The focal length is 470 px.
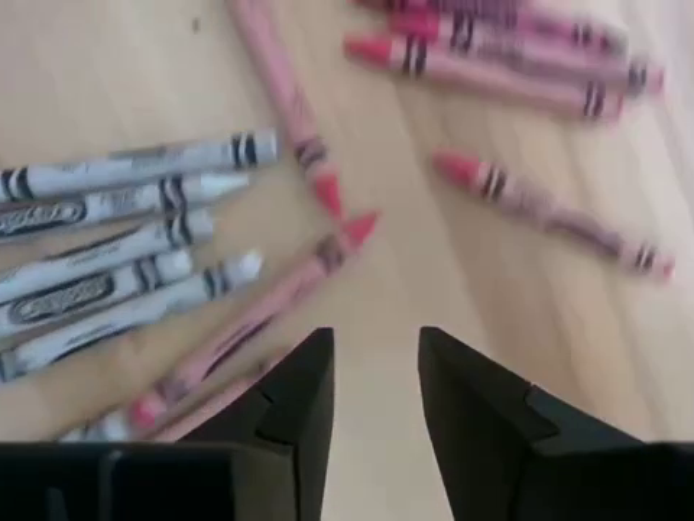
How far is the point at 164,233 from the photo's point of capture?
0.131 metres

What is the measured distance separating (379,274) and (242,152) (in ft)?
0.181

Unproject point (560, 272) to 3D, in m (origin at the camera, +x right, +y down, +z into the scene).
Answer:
(0.072, 0.004, 0.159)

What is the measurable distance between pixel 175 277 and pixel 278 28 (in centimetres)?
7.8

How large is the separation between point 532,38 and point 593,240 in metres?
0.069

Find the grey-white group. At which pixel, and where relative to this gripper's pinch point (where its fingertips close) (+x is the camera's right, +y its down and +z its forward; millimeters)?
(67,275), offset (-85, -15, 16)

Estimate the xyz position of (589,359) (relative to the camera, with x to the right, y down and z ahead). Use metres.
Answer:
(0.084, 0.034, 0.164)

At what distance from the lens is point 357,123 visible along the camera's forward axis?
0.143 m

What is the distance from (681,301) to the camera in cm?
16.9

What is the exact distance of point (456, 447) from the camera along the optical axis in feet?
0.275

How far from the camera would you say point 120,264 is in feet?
0.422

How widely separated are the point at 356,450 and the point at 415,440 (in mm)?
20

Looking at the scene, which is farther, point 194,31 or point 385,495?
point 385,495

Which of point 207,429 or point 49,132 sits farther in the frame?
point 49,132

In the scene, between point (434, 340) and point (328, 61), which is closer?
point (434, 340)

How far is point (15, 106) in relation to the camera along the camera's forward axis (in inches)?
4.97

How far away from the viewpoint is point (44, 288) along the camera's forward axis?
0.126 m

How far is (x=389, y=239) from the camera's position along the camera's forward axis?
0.485ft
